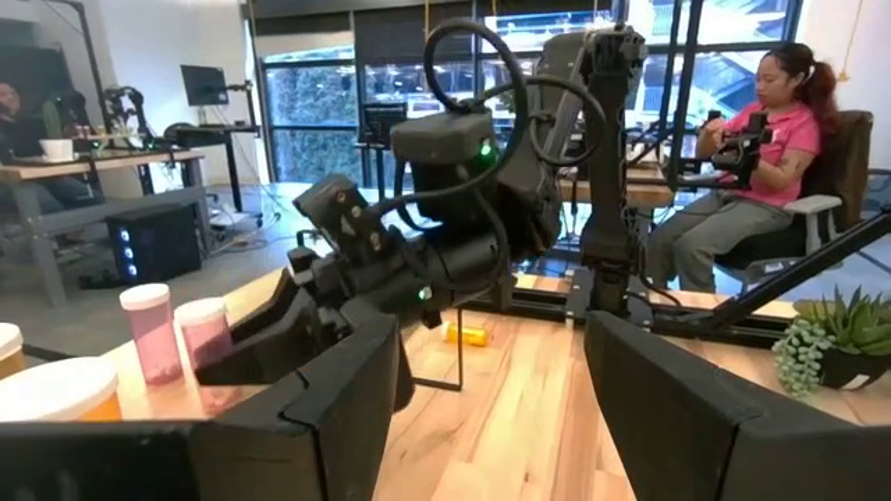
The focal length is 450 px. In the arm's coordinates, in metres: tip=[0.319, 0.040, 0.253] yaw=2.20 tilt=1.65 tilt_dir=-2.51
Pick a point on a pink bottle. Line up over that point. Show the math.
Pink bottle: at (146, 298)
Spot straight below the gripper: below the picture
Offset right in the picture: about -0.200 m
Offset up in the picture: about 0.159 m
Picture right, in the arm's axes = (cos(yaw), sin(yaw)) = (cos(2.20), sin(2.20)) = (-0.589, 0.808)
Picture up, in the arm's axes = (-sin(yaw), cos(yaw)) = (-0.808, -0.589)
Move = offset right * picture right + offset up * picture up = -0.200 * (-0.589, 0.808) + 0.159 * (-0.808, -0.589) = (-0.011, -0.255) m
Goal = tip + move = (0.319, 0.040) + (-0.011, -0.255) = (0.308, -0.215) m
Distance to move = sqrt((-0.011)^2 + (-0.255)^2) = 0.255 m
Lined up before moving (within 0.02 m)? 0.255 >= 0.02, so no
